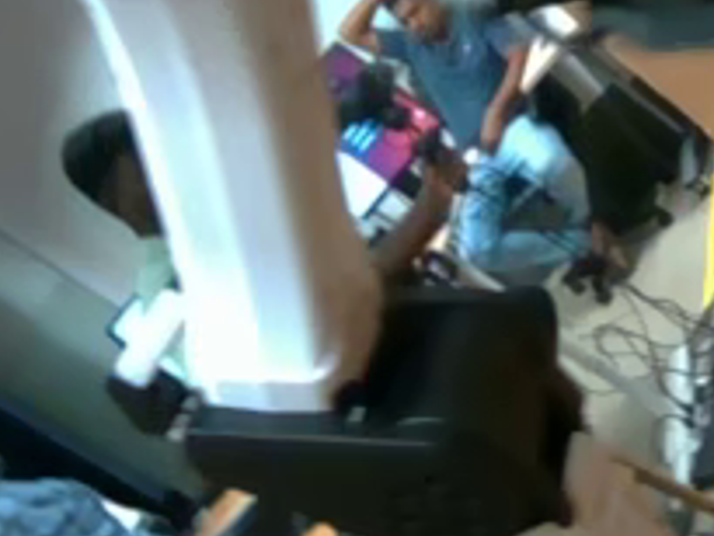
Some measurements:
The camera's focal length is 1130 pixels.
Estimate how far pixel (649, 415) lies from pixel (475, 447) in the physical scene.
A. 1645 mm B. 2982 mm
B.
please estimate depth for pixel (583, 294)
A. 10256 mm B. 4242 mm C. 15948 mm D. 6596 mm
B.
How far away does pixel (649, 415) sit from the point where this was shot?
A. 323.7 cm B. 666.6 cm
A.
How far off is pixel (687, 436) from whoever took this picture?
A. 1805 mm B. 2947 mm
B.
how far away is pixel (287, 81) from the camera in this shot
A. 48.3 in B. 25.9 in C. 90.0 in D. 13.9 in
D.
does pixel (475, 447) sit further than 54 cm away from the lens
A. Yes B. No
B.
